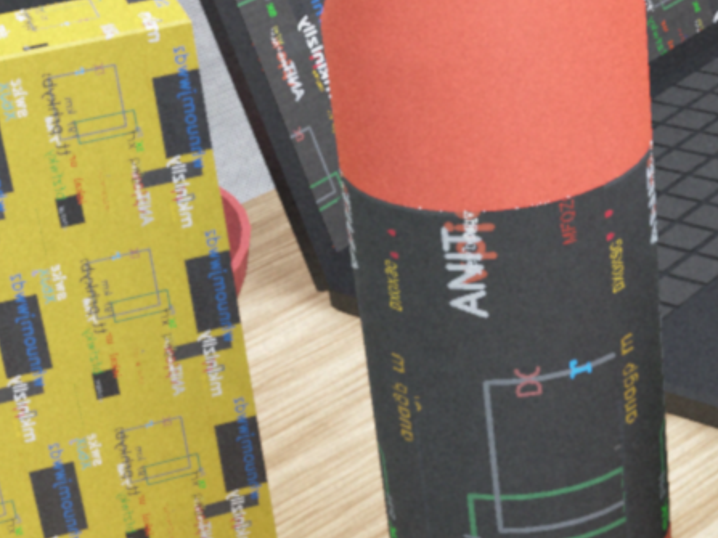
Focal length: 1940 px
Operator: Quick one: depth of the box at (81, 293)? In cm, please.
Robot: 53.4
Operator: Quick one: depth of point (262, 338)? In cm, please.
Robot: 71.2
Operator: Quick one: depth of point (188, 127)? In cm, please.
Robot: 52.3
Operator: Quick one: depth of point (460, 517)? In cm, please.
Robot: 47.9
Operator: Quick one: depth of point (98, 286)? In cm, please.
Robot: 53.4
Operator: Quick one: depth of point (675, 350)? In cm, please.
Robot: 64.4
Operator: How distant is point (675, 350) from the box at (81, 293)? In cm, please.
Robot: 21.4
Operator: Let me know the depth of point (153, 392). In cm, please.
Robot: 55.2
